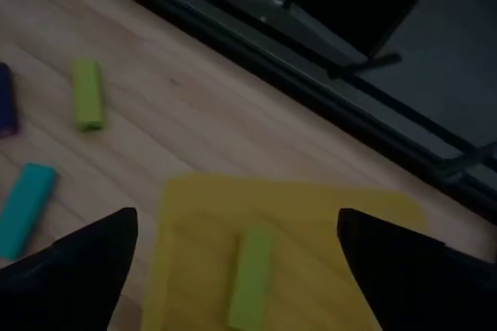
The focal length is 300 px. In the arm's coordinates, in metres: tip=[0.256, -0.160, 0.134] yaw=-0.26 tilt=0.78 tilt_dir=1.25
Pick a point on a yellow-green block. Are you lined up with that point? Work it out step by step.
Yellow-green block: pixel (250, 277)
Where the gripper would land, going straight down: (212, 262)
Gap right in the picture ~ 0.028 m
Gap up in the picture ~ -0.011 m
Picture right, in the arm's axes = (cos(yaw), sin(yaw)) = (cos(-0.26), sin(-0.26)) = (0.966, -0.257)
Picture up, in the arm's axes = (-sin(yaw), cos(yaw)) = (0.257, 0.966)
Move = gap right * picture right + gap up * picture up = 0.028 * (0.966, -0.257) + (-0.011) * (0.257, 0.966) = (0.024, -0.018) m
New position = tip + move = (0.256, -0.160) + (0.024, -0.018) = (0.280, -0.178) m
Length of the move = sqrt(0.024**2 + (-0.018)**2) = 0.030 m
Lined up (within 0.02 m)? 0.030 >= 0.02, so no
